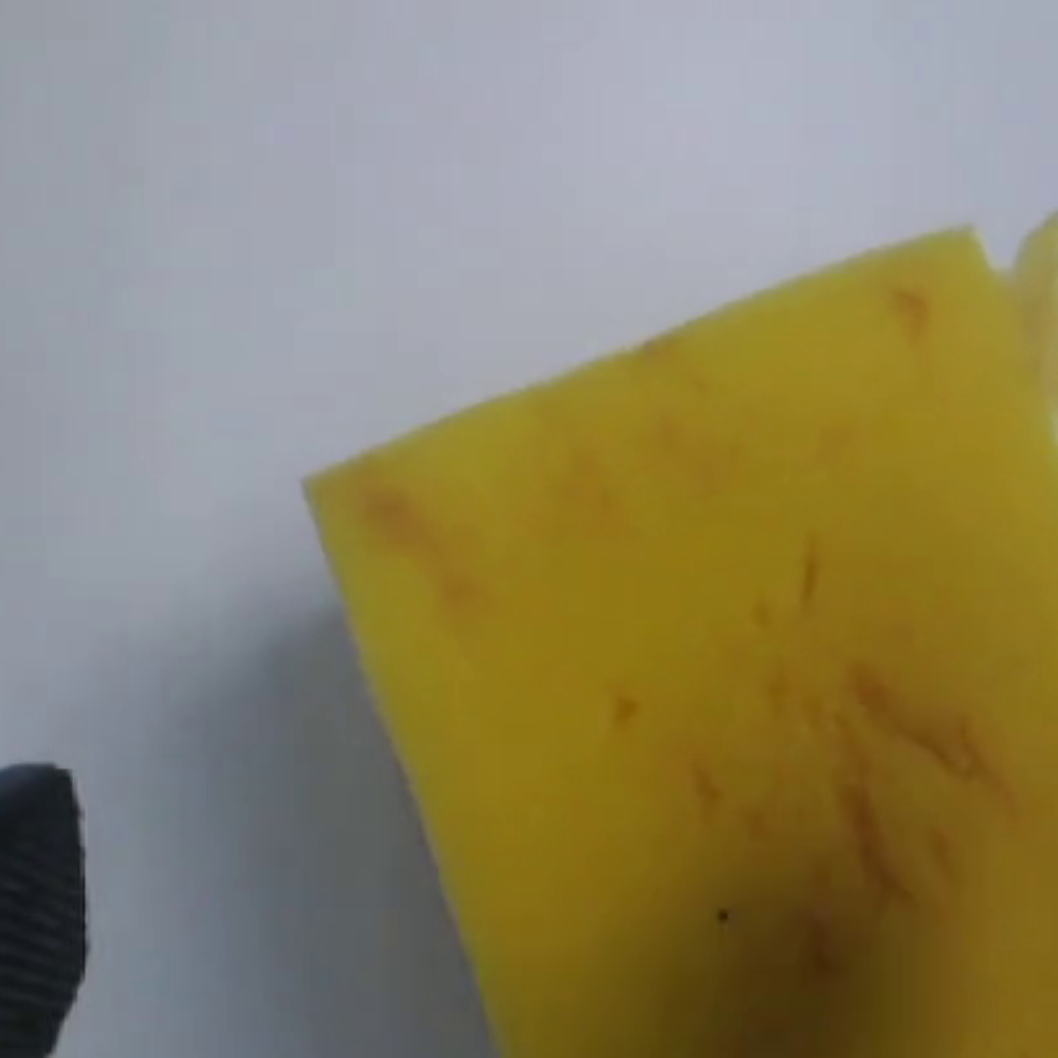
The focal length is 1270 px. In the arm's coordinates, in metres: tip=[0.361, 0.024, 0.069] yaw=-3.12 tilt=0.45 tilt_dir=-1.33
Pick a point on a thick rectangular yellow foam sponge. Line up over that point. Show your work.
Thick rectangular yellow foam sponge: pixel (790, 778)
Where the gripper would land: (620, 848)
Error right in the image ≈ 0.021 m
Error up in the image ≈ 0.009 m
Image right, in the arm's axes = (cos(yaw), sin(yaw)) = (cos(-3.12), sin(-3.12)) = (-1.000, -0.022)
Image up, in the arm's axes = (-sin(yaw), cos(yaw)) = (0.022, -1.000)
Move = error right · image right + error up · image up = 0.021 · (-1.000, -0.022) + 0.009 · (0.022, -1.000) = (-0.021, -0.009) m
Goal = tip + move = (0.361, 0.024) + (-0.021, -0.009) = (0.340, 0.015) m
Length of the move = √((-0.021)² + (-0.009)²) = 0.023 m
Lined up to begin with (within 0.02 m)? 0.023 ≥ 0.02, so no
